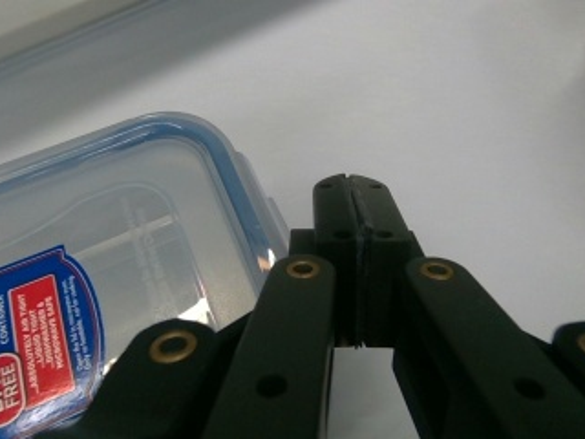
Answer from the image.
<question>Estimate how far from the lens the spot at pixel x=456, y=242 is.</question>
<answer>5.6in</answer>
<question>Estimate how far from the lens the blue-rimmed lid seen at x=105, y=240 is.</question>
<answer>5.4in</answer>
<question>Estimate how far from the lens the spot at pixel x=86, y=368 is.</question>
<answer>4.3in</answer>
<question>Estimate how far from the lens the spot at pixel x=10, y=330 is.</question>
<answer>5.2in</answer>
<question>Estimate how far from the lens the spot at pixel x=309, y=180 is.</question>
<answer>6.2in</answer>
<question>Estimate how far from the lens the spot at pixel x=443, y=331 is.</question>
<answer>2.4in</answer>
